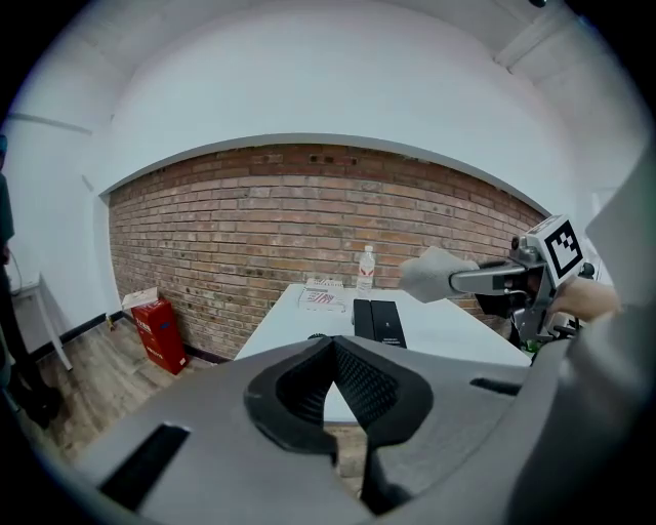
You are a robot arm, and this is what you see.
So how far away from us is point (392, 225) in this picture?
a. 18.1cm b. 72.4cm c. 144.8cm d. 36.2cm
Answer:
b
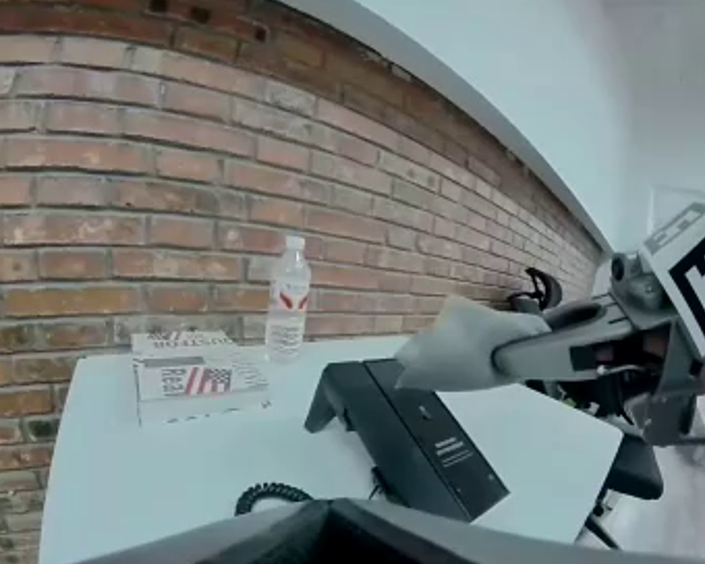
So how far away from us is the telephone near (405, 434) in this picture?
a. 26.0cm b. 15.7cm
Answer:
a
